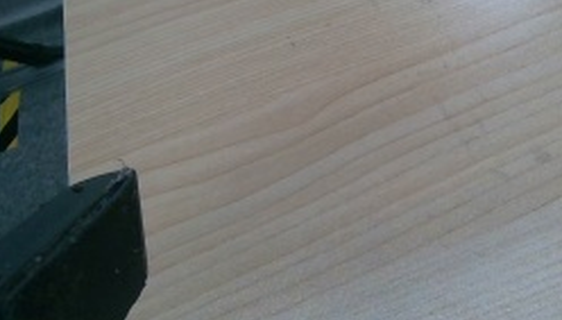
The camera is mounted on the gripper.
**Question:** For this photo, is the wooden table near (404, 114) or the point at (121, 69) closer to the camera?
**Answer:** wooden table near (404, 114)

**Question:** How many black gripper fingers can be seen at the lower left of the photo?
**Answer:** There is one black gripper finger visible.

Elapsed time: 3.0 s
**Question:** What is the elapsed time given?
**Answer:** The elapsed time is 3.0 s.

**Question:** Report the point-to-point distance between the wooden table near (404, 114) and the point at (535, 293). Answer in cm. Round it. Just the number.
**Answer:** 8

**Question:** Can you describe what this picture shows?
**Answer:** A black gripper finger is at the lower left over a light wooden surface with visible grain, with a dark floor and a bit of yellow and black striping at the left edge.

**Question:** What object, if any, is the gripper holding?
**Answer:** Nothing that can be seen

